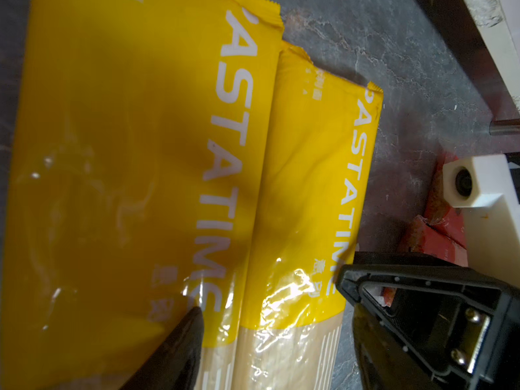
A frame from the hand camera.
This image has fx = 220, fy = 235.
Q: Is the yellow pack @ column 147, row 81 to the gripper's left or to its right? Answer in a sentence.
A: Relative to the end effector, the yellow pack @ column 147, row 81 falls on the left.
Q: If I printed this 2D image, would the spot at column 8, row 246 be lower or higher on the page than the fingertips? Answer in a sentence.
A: The spot at column 8, row 246 is higher in the 2D image.
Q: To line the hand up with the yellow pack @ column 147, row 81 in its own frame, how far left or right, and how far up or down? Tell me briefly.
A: Go 43 millimetres to the left and 85 millimetres up.
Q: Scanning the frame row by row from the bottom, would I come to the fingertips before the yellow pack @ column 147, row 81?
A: Yes.
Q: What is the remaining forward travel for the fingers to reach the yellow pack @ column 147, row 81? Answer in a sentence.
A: The fingertips would draw even with the yellow pack @ column 147, row 81 after a forward move of 22 millimetres.
